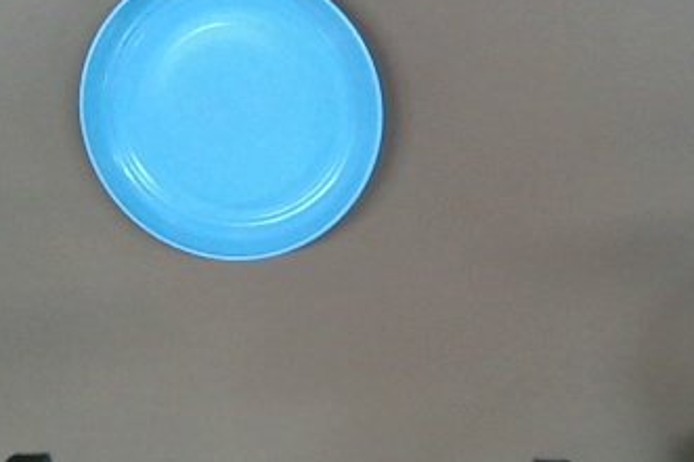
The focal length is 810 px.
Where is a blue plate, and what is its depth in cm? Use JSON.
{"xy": [233, 116], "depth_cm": 55.2}
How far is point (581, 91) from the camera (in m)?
0.549
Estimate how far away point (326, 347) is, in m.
0.604
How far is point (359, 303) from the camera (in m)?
0.593
